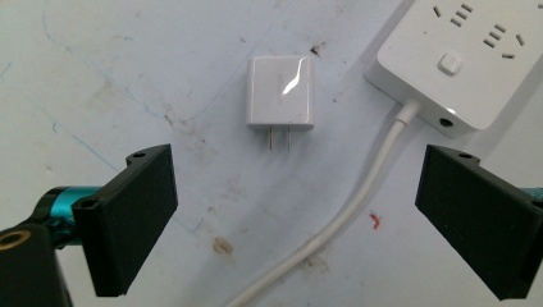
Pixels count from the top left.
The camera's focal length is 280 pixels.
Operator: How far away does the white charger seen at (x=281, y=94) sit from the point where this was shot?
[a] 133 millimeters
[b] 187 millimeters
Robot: b
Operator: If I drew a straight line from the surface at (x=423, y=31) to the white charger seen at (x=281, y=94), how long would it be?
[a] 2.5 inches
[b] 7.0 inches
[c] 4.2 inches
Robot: c
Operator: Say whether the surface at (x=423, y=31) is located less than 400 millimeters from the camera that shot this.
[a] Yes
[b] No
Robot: a
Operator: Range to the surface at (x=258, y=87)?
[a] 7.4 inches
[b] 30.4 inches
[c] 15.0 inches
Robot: a
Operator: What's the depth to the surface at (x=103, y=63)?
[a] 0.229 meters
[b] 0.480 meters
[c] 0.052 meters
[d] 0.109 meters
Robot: a
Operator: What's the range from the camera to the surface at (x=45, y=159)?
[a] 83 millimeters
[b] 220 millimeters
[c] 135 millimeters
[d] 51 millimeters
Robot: b
